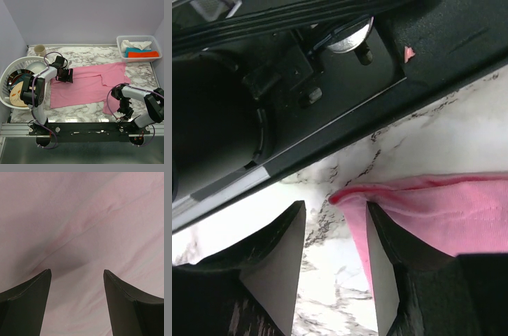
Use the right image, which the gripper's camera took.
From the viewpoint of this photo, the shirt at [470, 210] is 12.5 centimeters away.
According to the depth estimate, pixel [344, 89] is 12.7 centimeters from the camera.
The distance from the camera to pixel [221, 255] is 7.8 centimeters.
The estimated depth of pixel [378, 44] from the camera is 11.2 centimeters.
